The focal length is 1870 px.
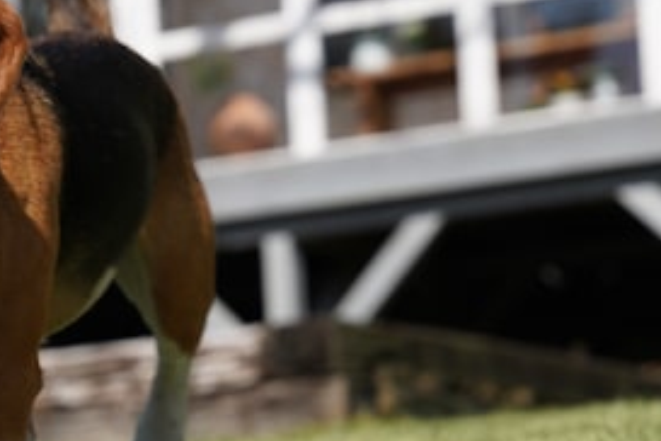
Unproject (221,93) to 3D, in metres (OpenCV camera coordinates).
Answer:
(-0.73, -0.86, 12.58)

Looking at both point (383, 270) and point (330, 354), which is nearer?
point (330, 354)

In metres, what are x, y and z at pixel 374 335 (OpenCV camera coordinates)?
(0.20, 0.53, 8.64)

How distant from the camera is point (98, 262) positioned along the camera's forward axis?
4.28 meters

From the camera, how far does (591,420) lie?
21.3ft

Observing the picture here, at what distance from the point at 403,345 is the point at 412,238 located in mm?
2329

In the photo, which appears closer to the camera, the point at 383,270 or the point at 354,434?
the point at 354,434

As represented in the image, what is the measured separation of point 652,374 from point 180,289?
6434 mm

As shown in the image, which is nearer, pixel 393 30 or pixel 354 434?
pixel 354 434

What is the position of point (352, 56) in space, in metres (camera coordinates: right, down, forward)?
(0.14, -1.07, 12.28)

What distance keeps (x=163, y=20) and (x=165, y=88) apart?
7964 millimetres

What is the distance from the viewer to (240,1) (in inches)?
500

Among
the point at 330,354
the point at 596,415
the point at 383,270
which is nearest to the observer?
the point at 596,415

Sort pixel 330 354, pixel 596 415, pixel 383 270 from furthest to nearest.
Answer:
pixel 383 270 > pixel 330 354 > pixel 596 415

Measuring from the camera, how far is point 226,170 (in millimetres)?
11558

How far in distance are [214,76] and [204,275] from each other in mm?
7904

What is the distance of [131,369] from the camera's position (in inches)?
352

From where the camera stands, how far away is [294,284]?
38.0ft

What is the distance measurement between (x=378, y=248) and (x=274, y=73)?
1370mm

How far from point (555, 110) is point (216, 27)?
2.50m

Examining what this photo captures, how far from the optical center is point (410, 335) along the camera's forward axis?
888cm

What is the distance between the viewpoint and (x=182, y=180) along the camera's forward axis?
482cm

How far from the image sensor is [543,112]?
11465 millimetres
